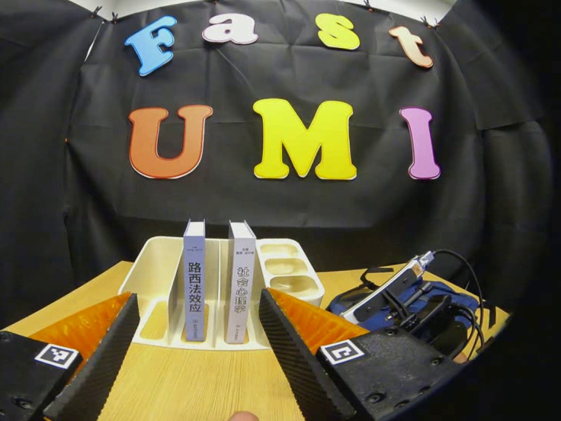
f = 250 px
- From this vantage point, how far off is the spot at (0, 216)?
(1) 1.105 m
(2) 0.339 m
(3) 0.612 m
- (2)
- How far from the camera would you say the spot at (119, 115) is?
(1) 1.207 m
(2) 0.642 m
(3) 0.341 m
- (2)
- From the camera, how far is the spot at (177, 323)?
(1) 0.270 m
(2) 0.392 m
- (2)
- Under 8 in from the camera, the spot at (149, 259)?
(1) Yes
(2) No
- (2)
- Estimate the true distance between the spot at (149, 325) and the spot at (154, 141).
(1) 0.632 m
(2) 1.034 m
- (1)
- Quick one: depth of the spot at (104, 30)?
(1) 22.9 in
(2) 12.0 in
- (1)
